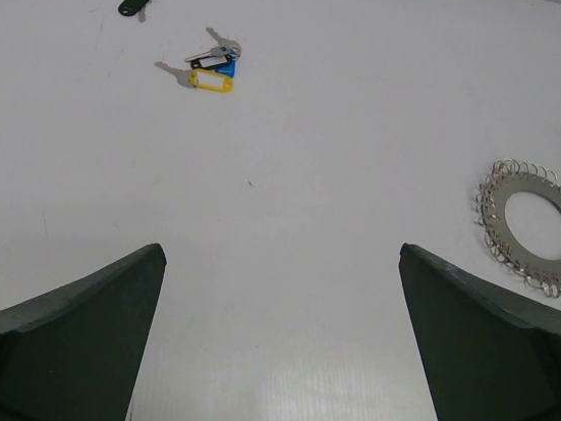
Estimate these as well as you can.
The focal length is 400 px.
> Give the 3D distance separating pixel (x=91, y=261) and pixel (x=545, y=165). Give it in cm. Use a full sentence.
Between pixel (x=91, y=261) and pixel (x=545, y=165), the distance is 52.4cm.
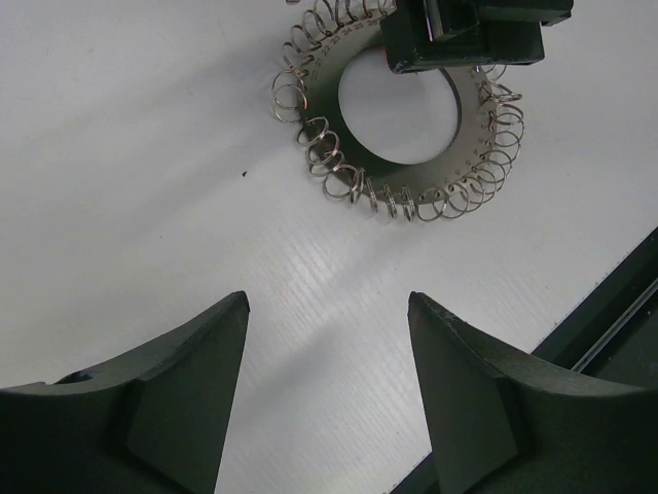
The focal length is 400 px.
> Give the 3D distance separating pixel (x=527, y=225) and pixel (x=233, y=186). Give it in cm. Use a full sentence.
Between pixel (x=527, y=225) and pixel (x=233, y=186), the distance is 19.3cm.
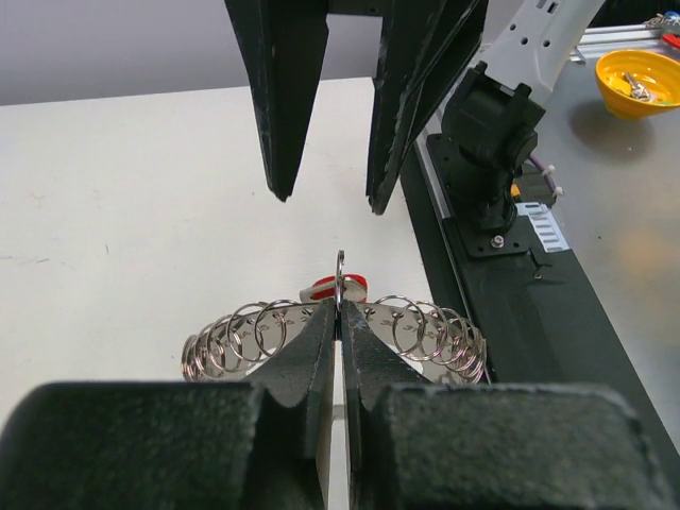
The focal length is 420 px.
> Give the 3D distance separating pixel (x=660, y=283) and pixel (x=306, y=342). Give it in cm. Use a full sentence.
Between pixel (x=660, y=283) and pixel (x=306, y=342), the distance is 47.6cm.
